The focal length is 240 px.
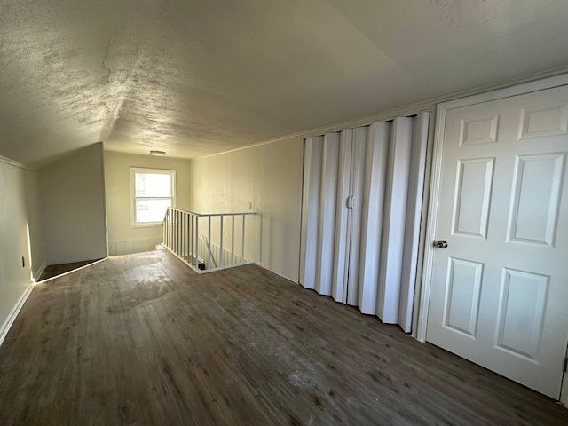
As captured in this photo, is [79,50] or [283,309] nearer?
[79,50]

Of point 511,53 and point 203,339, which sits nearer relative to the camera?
point 511,53

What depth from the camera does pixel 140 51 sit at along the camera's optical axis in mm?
1330

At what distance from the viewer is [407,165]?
2.36 m

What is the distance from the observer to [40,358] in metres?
1.86

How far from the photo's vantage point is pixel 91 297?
288cm

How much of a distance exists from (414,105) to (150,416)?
302cm

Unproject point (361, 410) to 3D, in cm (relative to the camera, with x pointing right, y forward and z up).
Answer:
(48, 151, -123)

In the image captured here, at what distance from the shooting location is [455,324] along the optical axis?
80.4 inches

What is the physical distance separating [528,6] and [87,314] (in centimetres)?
389

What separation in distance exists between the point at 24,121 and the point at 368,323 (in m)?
3.44

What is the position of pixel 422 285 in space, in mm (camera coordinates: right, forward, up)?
(1274, 2219, -663)

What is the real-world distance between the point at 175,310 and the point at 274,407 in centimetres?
161

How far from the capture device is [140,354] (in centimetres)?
193

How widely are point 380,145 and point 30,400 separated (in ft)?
10.9

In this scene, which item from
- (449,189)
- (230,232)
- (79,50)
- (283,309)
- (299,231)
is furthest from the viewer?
(230,232)

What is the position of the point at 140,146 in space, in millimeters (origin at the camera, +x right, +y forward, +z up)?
(-2805, 4734, 1294)

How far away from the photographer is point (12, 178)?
8.73 feet

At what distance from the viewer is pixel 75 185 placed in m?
4.15

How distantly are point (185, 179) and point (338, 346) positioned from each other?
19.6 feet

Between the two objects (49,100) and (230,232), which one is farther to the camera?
(230,232)

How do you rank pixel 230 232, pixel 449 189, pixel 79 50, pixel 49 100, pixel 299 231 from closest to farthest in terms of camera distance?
1. pixel 79 50
2. pixel 49 100
3. pixel 449 189
4. pixel 299 231
5. pixel 230 232

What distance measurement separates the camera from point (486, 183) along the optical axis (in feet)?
6.13
